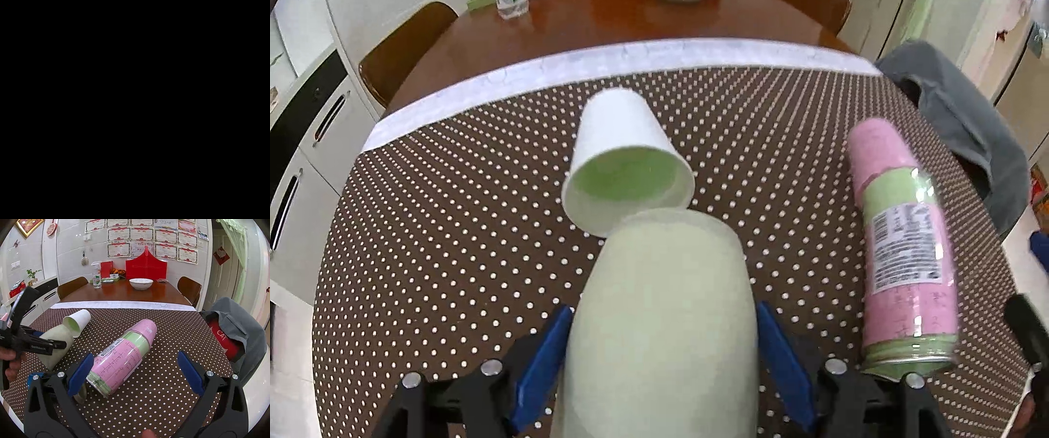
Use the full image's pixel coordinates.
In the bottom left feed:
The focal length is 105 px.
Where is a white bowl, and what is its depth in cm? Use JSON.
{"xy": [141, 283], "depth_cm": 63.5}
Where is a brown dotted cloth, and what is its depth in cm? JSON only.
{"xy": [152, 396], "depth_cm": 15.8}
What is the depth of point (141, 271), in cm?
94.3
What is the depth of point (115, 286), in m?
0.756
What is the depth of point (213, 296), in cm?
173.0
